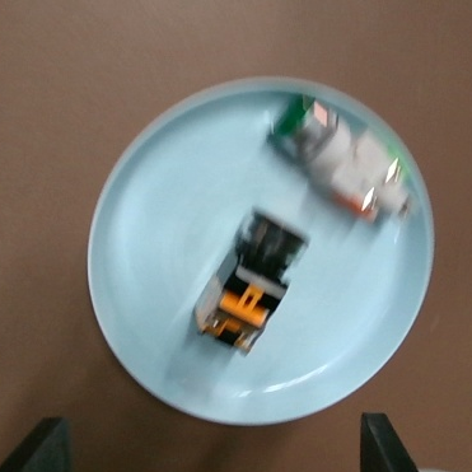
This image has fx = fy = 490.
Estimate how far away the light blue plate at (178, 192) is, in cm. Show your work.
Physical size ≈ 18.6 cm
Edges: (142, 133), (378, 368)
Size in pixels = √((378 − 142)² + (368 − 133)²) = 333 px
Depth = focal length × physical size / size in pixels = 490 × 18.6 / 333 = 27.4 cm
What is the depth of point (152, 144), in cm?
24.4
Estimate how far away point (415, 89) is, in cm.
27.4
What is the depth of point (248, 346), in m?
0.253
